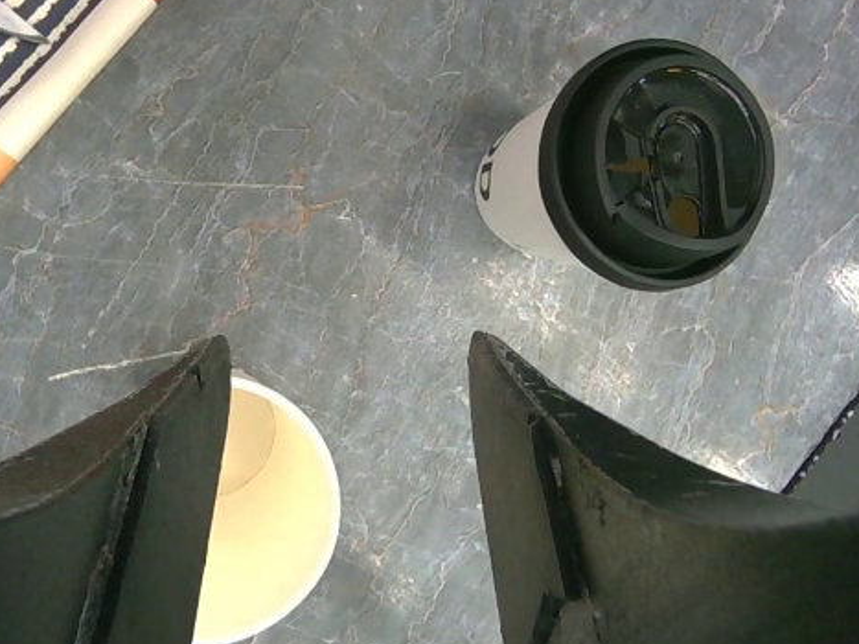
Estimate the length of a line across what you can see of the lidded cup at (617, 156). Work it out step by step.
Physical span ≈ 8.4 cm
Edges: (561, 92), (719, 272)
Apparent span = √((719 − 561)² + (272 − 92)²) = 240 px
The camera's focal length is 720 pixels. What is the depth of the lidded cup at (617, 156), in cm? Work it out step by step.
Distance from the camera = focal length × physical span / apparent span = 720 × 8.4 / 240 = 25.2 cm
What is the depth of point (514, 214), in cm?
29.9
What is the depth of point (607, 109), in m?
0.235
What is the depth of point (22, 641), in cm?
6.1
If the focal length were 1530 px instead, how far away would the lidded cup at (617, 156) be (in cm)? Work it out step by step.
Distance from the camera = focal length × physical span / apparent span = 1530 × 8.4 / 240 = 53.5 cm
